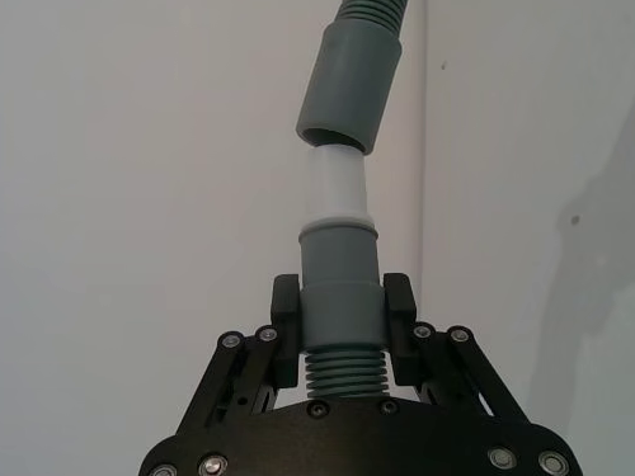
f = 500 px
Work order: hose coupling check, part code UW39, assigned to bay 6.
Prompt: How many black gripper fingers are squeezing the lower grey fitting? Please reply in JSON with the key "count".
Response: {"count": 2}

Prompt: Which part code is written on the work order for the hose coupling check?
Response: The part code on the work order is UW39.

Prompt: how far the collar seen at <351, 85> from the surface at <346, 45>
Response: About 0.6 inches

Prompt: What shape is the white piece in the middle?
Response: Roughly cylindrical

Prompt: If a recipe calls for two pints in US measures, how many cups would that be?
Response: Two US pints equal four cups.

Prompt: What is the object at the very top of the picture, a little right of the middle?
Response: A grey hose end fitting

